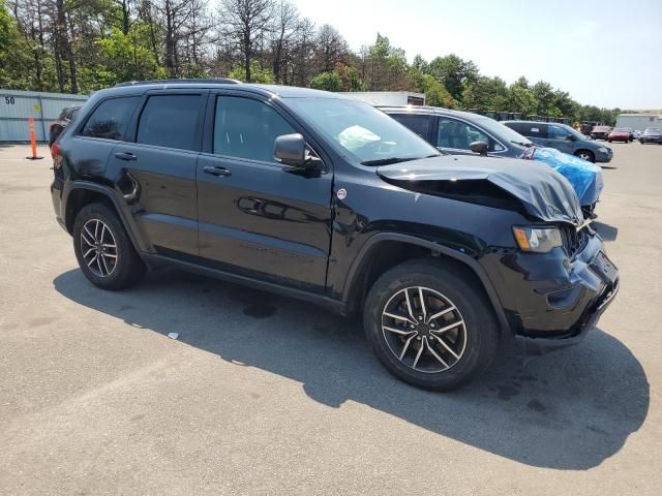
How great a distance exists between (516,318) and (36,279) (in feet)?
14.9

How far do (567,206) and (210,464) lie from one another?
264cm

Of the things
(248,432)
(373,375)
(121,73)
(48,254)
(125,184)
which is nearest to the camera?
(248,432)

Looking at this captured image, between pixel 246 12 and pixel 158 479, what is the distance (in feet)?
154

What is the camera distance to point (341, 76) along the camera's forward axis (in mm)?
54781

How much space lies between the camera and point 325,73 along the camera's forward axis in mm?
49469

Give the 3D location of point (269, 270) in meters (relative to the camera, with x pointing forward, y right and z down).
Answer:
(3.74, -0.45, 0.16)

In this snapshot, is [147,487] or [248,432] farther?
[248,432]

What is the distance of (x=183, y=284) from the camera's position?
509cm

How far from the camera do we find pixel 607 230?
8.19 meters

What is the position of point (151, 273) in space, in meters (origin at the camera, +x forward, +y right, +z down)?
(5.38, -1.89, 0.27)

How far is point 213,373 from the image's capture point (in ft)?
11.1

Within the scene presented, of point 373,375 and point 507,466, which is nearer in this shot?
point 507,466

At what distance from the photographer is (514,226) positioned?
2.84 m

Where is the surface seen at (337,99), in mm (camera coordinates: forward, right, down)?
(4305, 57, -1250)

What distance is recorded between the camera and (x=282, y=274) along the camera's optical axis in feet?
12.1

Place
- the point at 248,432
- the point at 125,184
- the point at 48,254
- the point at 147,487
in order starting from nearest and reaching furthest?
the point at 147,487 < the point at 248,432 < the point at 125,184 < the point at 48,254

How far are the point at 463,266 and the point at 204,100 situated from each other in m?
2.44

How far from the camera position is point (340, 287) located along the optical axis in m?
3.43

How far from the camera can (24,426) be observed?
277 cm

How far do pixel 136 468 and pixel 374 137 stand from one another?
271 centimetres

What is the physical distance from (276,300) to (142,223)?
1353mm

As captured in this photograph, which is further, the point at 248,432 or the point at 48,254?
the point at 48,254
